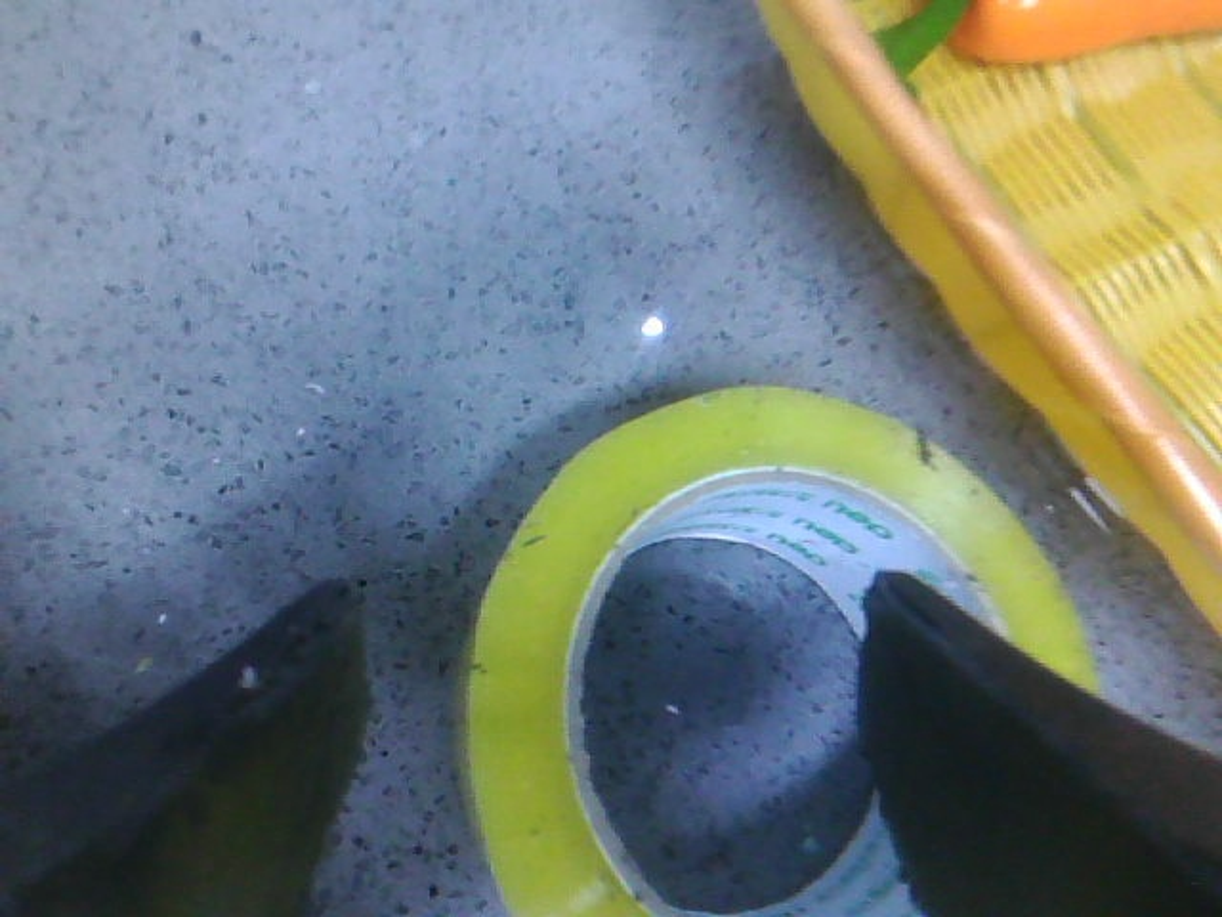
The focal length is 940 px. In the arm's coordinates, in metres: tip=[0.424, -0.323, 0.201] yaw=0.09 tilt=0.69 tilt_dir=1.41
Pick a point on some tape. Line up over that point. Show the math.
Tape: at (812, 478)
Spot straight below the gripper: (555, 694)
Error right in the picture ≈ 0.047 m
Error up in the picture ≈ 0.039 m
Picture right, in the arm's axes = (cos(yaw), sin(yaw)) = (cos(0.09), sin(0.09)) = (0.996, 0.090)
Picture up, in the arm's axes = (-sin(yaw), cos(yaw)) = (-0.090, 0.996)
Move = error right × picture right + error up × picture up = 0.047 × (0.996, 0.090) + 0.039 × (-0.090, 0.996) = (0.043, 0.043) m
Target = tip + move = (0.424, -0.323) + (0.043, 0.043) = (0.467, -0.280) m
Length of the move = √(0.043² + 0.043²) = 0.061 m
Already lined up (within 0.02 m)? 0.061 ≥ 0.02, so no
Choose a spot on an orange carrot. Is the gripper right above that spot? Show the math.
Orange carrot: at (999, 29)
Spot straight below the gripper: (555, 694)
Error right in the picture ≈ 0.108 m
Error up in the picture ≈ 0.162 m
Picture right, in the arm's axes = (cos(yaw), sin(yaw)) = (cos(0.09), sin(0.09)) = (0.996, 0.090)
Picture up, in the arm's axes = (-sin(yaw), cos(yaw)) = (-0.090, 0.996)
Move = error right × picture right + error up × picture up = 0.108 × (0.996, 0.090) + 0.162 × (-0.090, 0.996) = (0.093, 0.171) m
Target = tip + move = (0.424, -0.323) + (0.093, 0.171) = (0.517, -0.152) m
Length of the move = √(0.093² + 0.171²) = 0.195 m
Lined up (within 0.02 m)? 0.195 ≥ 0.02, so no
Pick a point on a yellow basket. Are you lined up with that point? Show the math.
Yellow basket: at (1051, 191)
Spot straight below the gripper: (555, 694)
Error right in the picture ≈ 0.130 m
Error up in the picture ≈ 0.129 m
Picture right, in the arm's axes = (cos(yaw), sin(yaw)) = (cos(0.09), sin(0.09)) = (0.996, 0.090)
Picture up, in the arm's axes = (-sin(yaw), cos(yaw)) = (-0.090, 0.996)
Move = error right × picture right + error up × picture up = 0.130 × (0.996, 0.090) + 0.129 × (-0.090, 0.996) = (0.118, 0.140) m
Target = tip + move = (0.424, -0.323) + (0.118, 0.140) = (0.542, -0.183) m
Length of the move = √(0.118² + 0.140²) = 0.183 m
Lined up (within 0.02 m)? 0.183 ≥ 0.02, so no
